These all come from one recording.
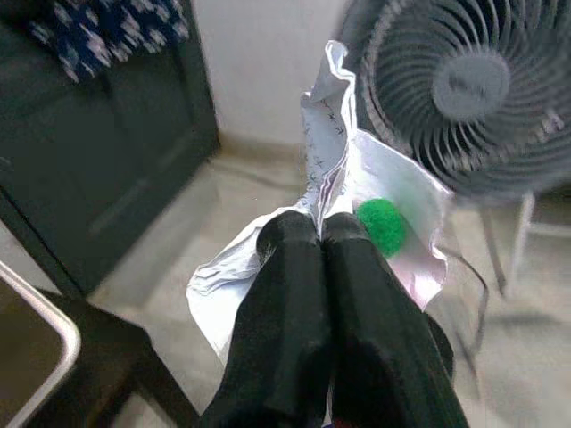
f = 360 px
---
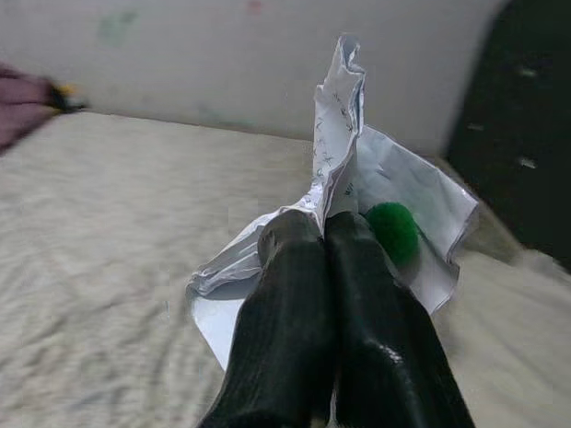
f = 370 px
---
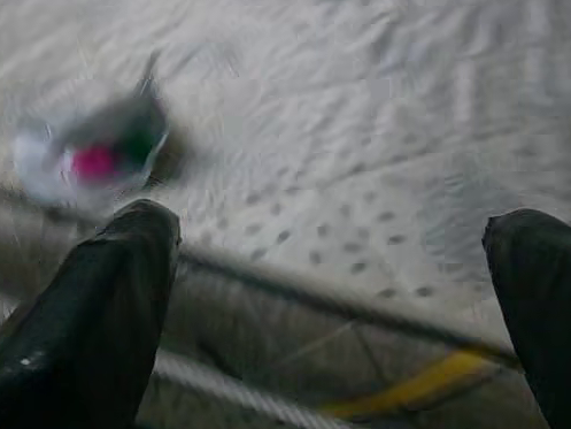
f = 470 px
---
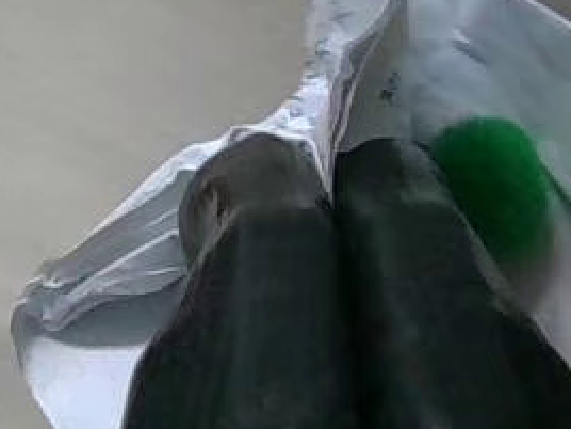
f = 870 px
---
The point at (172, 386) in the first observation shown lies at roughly 53.5 cm from the camera.
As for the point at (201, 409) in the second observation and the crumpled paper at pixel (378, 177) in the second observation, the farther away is the point at (201, 409) in the second observation.
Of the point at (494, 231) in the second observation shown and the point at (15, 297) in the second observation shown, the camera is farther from the point at (494, 231) in the second observation shown.
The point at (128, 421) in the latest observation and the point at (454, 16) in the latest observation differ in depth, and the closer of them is the point at (128, 421) in the latest observation.
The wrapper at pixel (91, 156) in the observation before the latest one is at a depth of 26.8 cm.
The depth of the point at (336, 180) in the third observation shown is 28.3 cm.
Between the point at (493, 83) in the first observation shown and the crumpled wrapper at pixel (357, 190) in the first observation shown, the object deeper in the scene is the point at (493, 83) in the first observation shown.
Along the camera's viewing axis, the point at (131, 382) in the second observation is 48.7 cm out.
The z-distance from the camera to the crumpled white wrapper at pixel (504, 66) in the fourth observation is 12.1 cm.
